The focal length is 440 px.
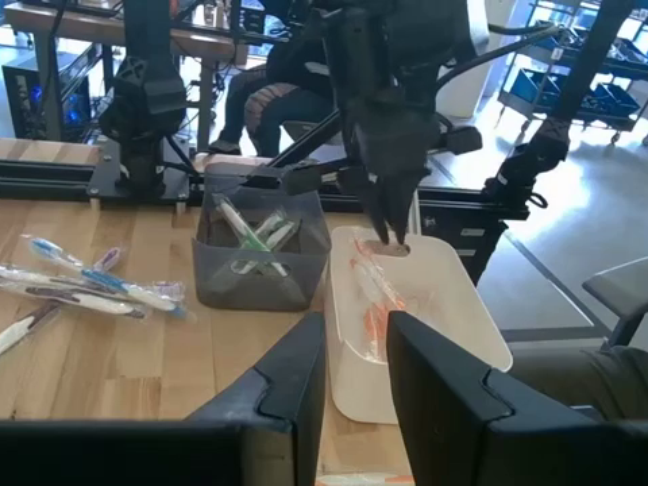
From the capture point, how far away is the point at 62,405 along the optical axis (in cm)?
33.3

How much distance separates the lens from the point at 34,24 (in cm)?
150.3

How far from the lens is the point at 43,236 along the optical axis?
1.635 ft

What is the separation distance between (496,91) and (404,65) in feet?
15.33

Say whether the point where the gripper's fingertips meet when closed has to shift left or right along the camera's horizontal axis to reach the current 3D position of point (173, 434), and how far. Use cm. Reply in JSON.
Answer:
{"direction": "left", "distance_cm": 2.2}

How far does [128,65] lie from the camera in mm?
508

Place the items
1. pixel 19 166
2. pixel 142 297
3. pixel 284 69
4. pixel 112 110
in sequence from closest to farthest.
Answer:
pixel 142 297 < pixel 112 110 < pixel 19 166 < pixel 284 69

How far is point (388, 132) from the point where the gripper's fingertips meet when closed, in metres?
0.27

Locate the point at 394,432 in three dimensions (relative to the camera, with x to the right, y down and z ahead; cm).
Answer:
(6.0, 16.1, 36.7)

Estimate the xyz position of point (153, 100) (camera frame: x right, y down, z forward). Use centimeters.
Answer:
(-20.1, -16.7, 51.3)

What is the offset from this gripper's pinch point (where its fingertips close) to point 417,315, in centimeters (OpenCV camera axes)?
(9.5, 6.1, 37.9)

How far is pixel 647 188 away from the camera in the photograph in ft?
12.25

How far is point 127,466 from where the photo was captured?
0.04 meters

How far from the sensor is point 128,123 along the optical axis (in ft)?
1.73

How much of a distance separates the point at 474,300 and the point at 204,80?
1651mm

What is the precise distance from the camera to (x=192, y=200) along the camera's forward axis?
1.983ft

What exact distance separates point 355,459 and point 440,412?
0.30 metres

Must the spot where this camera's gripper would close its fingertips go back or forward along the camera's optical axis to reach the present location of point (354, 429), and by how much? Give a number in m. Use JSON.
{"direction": "forward", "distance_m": 0.253}

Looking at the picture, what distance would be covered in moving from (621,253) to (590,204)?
0.69 meters

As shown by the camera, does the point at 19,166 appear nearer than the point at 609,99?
Yes

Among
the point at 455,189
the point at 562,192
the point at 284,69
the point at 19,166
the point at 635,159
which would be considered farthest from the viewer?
the point at 635,159

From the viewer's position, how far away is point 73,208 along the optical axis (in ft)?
1.83

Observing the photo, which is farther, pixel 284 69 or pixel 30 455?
pixel 284 69

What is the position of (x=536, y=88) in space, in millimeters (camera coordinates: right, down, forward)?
(2037, -1480, 4178)

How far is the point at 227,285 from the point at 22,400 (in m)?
0.19

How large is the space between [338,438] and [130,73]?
45.6 cm

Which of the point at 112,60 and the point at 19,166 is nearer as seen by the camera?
the point at 19,166
